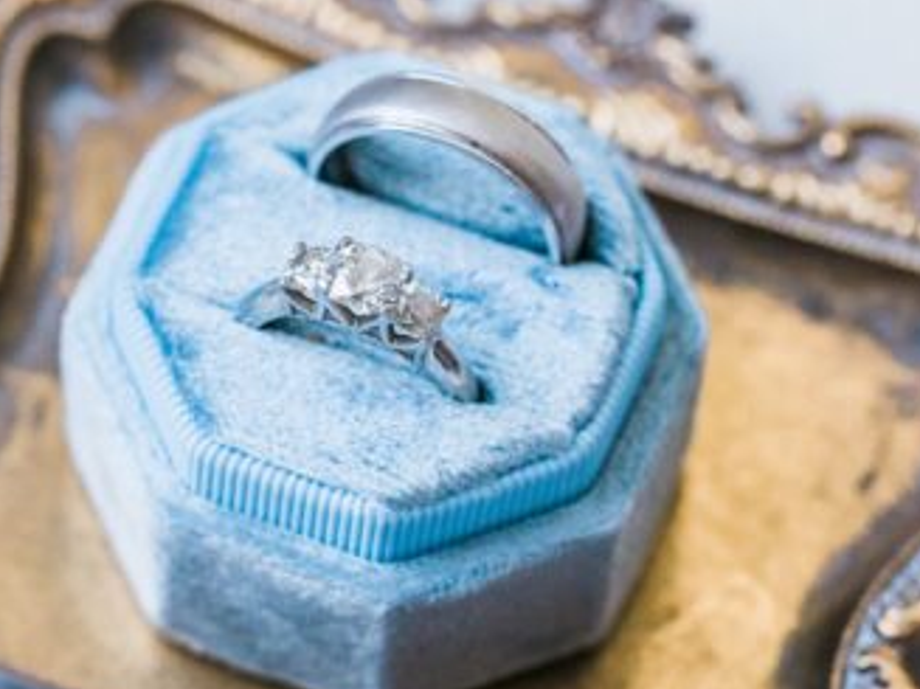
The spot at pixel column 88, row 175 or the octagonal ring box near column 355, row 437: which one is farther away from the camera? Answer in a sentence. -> Depth comparison of the spot at pixel column 88, row 175 and the octagonal ring box near column 355, row 437: the farther is the spot at pixel column 88, row 175.
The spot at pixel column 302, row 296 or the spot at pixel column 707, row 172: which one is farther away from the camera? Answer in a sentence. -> Depth comparison of the spot at pixel column 302, row 296 and the spot at pixel column 707, row 172: the farther is the spot at pixel column 707, row 172.
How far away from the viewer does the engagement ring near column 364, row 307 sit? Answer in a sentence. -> The range from the camera to the engagement ring near column 364, row 307 is 0.287 metres.
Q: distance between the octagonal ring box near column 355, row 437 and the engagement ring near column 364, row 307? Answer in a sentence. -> The estimated distance from the engagement ring near column 364, row 307 to the octagonal ring box near column 355, row 437 is 0.010 metres.
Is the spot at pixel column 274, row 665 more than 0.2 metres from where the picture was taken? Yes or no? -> yes
